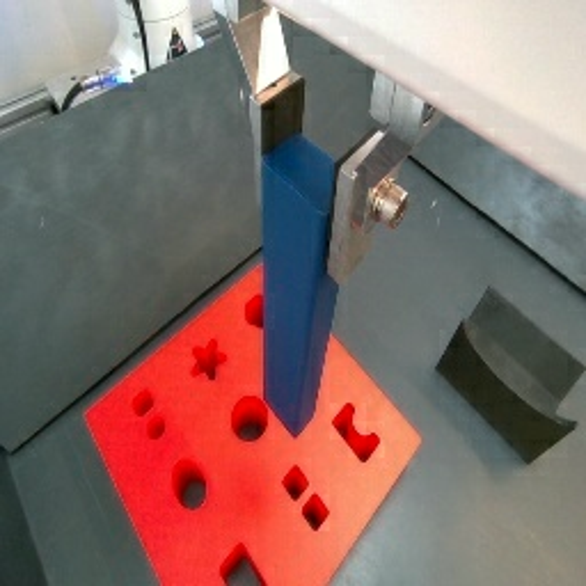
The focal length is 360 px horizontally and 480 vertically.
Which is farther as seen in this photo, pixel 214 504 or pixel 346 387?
pixel 346 387

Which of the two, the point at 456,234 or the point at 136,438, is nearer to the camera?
the point at 136,438

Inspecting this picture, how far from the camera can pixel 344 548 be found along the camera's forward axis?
11.48 inches

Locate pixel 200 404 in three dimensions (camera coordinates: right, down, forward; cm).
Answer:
(-8.3, 7.8, 34.5)

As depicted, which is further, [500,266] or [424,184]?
[424,184]

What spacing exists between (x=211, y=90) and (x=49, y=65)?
438 mm

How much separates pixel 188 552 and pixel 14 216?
0.295 metres

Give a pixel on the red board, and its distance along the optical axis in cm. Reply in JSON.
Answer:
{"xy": [252, 470], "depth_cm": 31.8}

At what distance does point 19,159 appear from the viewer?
353 millimetres

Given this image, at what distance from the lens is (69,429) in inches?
14.92

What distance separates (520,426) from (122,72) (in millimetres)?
653

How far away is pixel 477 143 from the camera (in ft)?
1.761

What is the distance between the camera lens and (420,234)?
535 mm

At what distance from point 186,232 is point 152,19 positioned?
25.9 cm

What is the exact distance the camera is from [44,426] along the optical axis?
37.9cm

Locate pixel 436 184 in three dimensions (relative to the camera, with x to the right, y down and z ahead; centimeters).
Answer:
(24.8, -13.8, 59.0)

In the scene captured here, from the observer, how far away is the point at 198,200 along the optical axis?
0.450 metres

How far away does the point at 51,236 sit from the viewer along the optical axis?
0.370 m
